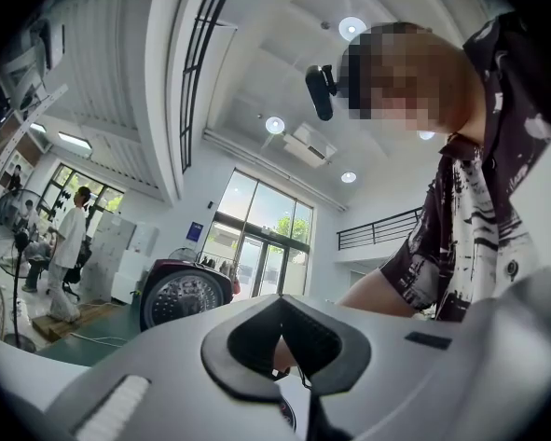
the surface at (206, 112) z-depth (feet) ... 10.1
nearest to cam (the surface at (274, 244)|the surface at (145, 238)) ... surface at (145, 238)
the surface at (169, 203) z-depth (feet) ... 9.7
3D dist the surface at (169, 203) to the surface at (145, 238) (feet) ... 3.3
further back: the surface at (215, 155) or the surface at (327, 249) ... surface at (327, 249)
